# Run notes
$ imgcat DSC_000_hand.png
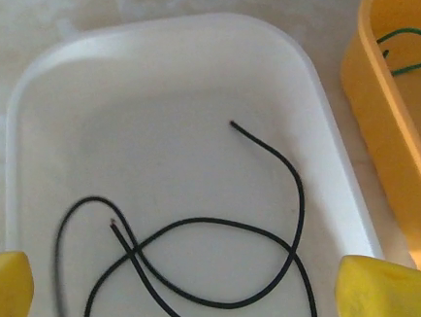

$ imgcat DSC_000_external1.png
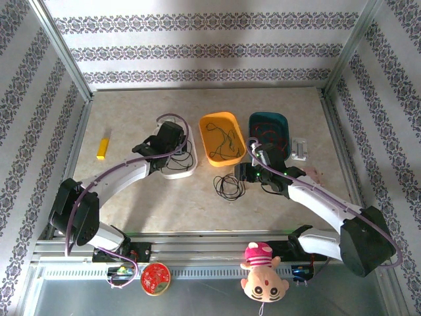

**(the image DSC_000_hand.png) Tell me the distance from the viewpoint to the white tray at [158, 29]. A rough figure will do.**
Around 21 cm

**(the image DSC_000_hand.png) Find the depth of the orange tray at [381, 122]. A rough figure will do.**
Around 23 cm

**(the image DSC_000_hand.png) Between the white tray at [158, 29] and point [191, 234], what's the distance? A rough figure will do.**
Around 12 cm

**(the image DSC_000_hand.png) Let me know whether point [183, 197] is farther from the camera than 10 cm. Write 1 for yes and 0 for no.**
1

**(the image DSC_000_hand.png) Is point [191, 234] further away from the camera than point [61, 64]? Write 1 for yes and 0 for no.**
1

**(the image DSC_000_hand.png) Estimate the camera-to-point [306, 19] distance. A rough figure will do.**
Around 30 cm

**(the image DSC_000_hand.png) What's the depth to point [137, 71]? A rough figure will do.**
Around 23 cm

